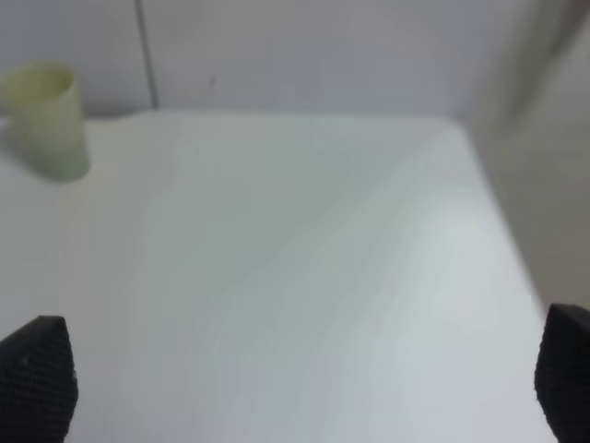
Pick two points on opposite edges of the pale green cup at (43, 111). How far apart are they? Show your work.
Physical size: about 12.2 cm
Edge pixels: (31, 64), (62, 179)
Apparent size = sqrt((62 - 31)^2 + (179 - 64)^2) = 119 px
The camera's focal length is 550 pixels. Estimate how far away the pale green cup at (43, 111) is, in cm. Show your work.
Distance from the camera = focal length * physical size / apparent size = 550 * 12.2 / 119 = 56.4 cm
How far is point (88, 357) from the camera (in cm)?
45.3
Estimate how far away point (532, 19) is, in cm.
62.4
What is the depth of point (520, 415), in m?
0.442
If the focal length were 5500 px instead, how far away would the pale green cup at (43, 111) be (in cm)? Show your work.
Distance from the camera = focal length * physical size / apparent size = 5500 * 12.2 / 119 = 563.9 cm
